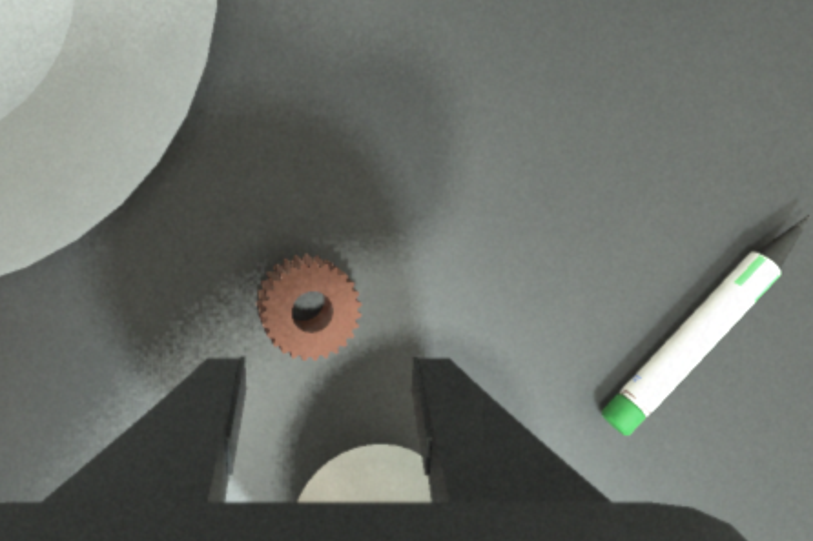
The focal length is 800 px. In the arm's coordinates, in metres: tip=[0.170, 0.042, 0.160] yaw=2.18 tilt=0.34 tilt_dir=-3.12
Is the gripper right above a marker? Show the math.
Marker: at (700, 332)
Going straight down, the gripper lands at: (262, 270)
Error right in the image ≈ 0.158 m
Error up in the image ≈ -0.026 m
Image right, in the arm's axes = (cos(yaw), sin(yaw)) = (cos(2.18), sin(2.18)) = (-0.572, 0.820)
Image up, in the arm's axes = (-sin(yaw), cos(yaw)) = (-0.820, -0.572)
Move = error right * image right + error up * image up = 0.158 * (-0.572, 0.820) + (-0.026) * (-0.820, -0.572) = (-0.069, 0.144) m
Goal = tip + move = (0.170, 0.042) + (-0.069, 0.144) = (0.101, 0.186) m
Length of the move = sqrt((-0.069)^2 + 0.144^2) = 0.160 m
Lined up (within 0.02 m)? 0.160 >= 0.02, so no
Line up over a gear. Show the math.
Gear: at (319, 326)
Going straight down, the gripper lands at: (262, 270)
Error right in the image ≈ 0.017 m
Error up in the image ≈ -0.016 m
Image right, in the arm's axes = (cos(yaw), sin(yaw)) = (cos(2.18), sin(2.18)) = (-0.572, 0.820)
Image up, in the arm's axes = (-sin(yaw), cos(yaw)) = (-0.820, -0.572)
Move = error right * image right + error up * image up = 0.017 * (-0.572, 0.820) + (-0.016) * (-0.820, -0.572) = (0.003, 0.023) m
Goal = tip + move = (0.170, 0.042) + (0.003, 0.023) = (0.173, 0.065) m
Length of the move = sqrt(0.003^2 + 0.023^2) = 0.023 m
Already lined up (within 0.02 m)? 0.023 >= 0.02, so no
